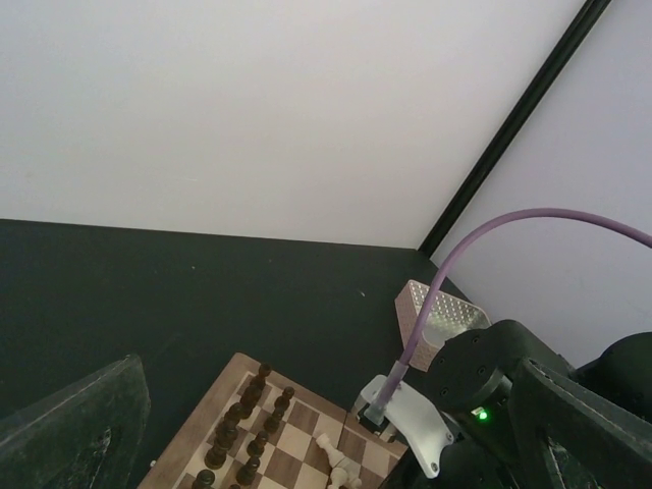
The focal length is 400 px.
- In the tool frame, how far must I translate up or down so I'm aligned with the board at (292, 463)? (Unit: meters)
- It's 0.275 meters down in the gripper's frame.
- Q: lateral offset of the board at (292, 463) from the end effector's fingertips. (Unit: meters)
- Approximately 0.036 meters to the left.
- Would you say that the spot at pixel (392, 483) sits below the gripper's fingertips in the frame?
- Yes.
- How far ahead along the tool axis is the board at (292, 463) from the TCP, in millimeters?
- 178 millimeters in the pointing direction.
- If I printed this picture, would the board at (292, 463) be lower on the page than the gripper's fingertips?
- Yes.
